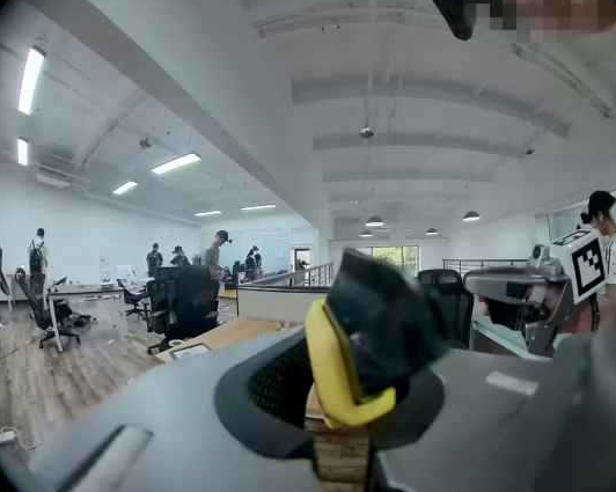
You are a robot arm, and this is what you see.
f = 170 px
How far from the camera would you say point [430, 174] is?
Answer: roughly 433.4 cm
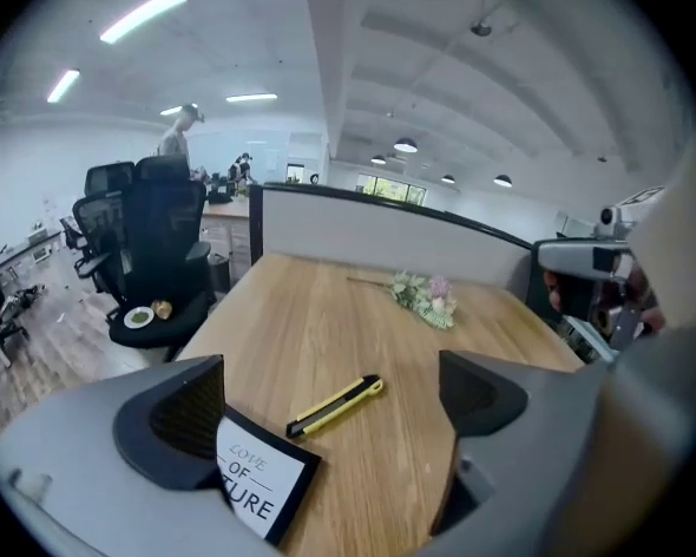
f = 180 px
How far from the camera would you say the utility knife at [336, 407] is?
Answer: roughly 22.3 cm
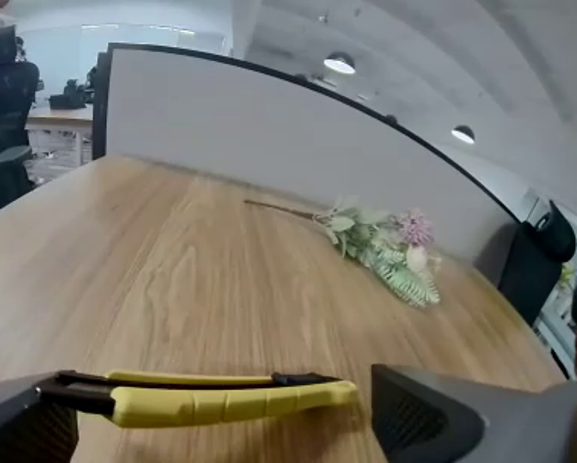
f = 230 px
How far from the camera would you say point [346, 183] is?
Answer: roughly 58.6 cm
